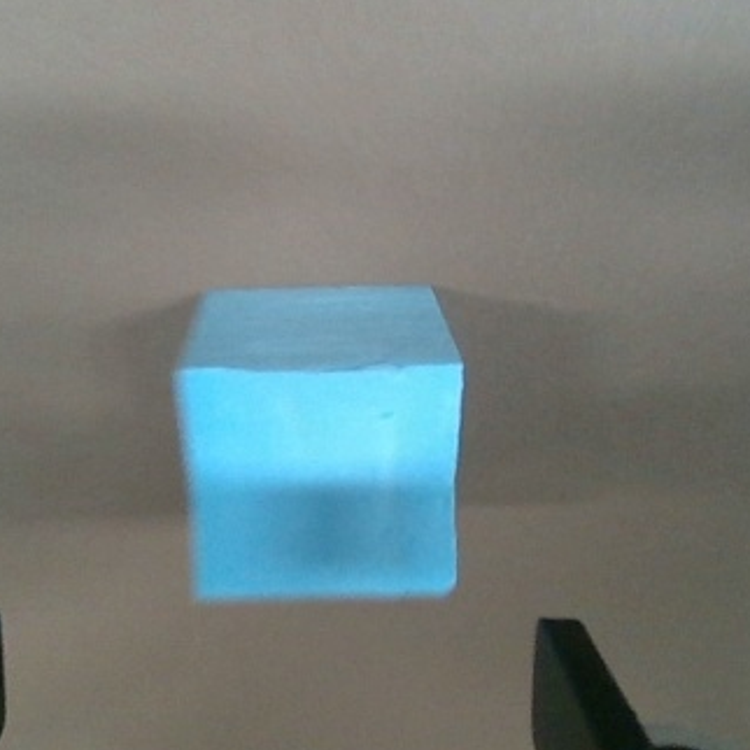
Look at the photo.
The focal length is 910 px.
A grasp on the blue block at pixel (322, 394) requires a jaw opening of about 57 millimetres.
